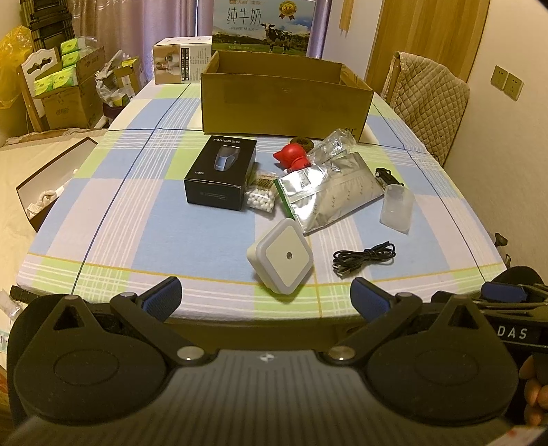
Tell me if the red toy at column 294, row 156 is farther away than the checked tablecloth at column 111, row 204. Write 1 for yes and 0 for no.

1

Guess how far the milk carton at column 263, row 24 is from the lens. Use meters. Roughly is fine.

0.55 meters

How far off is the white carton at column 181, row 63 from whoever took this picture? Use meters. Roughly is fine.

0.62 meters

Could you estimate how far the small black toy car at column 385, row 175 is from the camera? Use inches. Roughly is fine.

17 inches

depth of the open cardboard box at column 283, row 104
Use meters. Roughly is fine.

0.45 meters

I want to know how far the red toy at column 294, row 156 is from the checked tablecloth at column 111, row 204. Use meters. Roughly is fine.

0.30 meters

